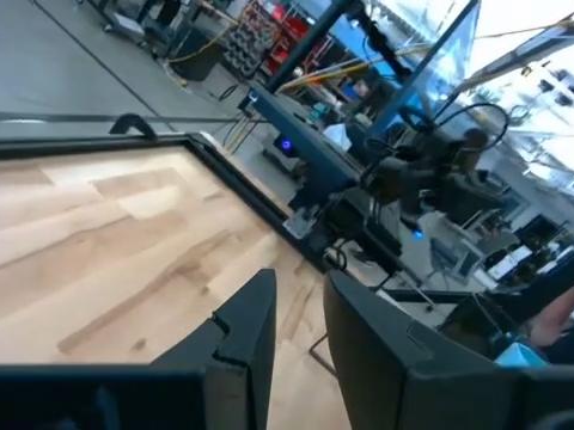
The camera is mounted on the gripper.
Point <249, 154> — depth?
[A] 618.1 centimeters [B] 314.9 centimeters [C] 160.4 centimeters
B
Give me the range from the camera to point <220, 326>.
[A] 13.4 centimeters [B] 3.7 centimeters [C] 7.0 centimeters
C
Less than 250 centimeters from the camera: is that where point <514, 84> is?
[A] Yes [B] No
B
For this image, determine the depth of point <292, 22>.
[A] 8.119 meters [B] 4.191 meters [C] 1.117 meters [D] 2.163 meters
B
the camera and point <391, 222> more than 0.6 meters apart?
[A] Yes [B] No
A
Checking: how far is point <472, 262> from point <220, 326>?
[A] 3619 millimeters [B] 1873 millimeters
A
